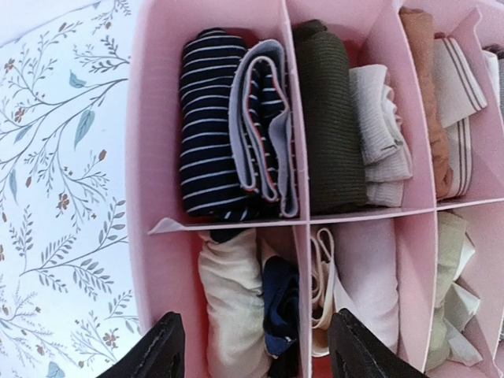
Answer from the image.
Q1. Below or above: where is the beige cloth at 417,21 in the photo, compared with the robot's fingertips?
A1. above

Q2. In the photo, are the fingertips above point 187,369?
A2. yes

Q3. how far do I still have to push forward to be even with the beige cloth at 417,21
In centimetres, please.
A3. 7.3 cm

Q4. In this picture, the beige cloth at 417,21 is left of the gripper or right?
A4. right

